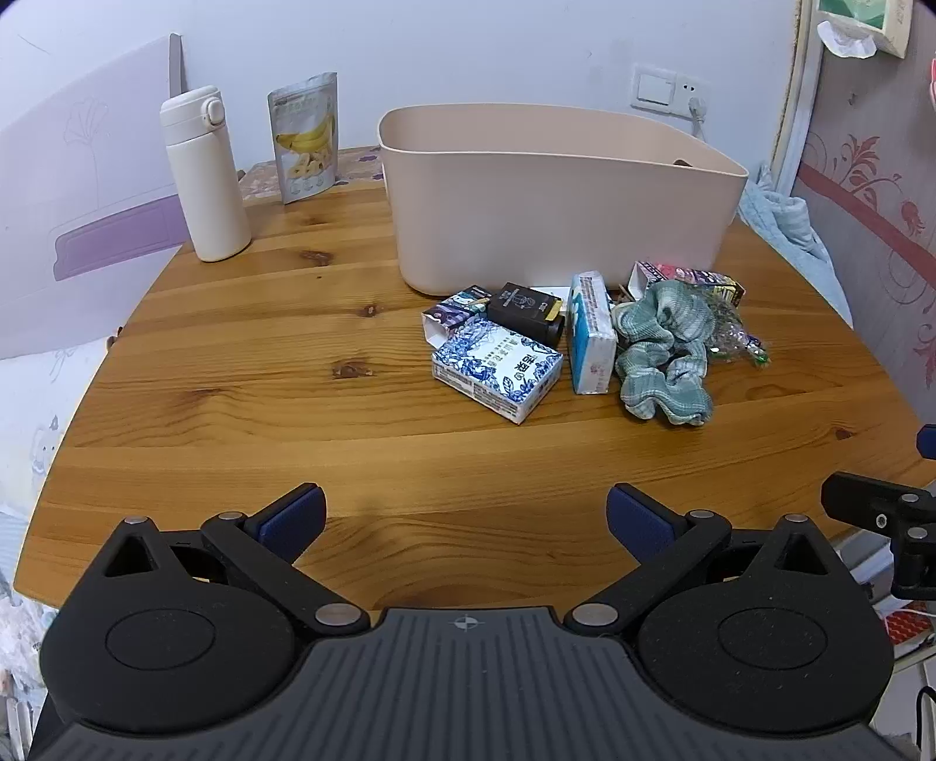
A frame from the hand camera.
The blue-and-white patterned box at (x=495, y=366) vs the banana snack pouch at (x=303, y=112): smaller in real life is the blue-and-white patterned box.
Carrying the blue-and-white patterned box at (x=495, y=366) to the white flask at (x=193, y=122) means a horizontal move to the left in the frame.
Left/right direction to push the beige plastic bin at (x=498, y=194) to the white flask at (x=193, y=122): left.
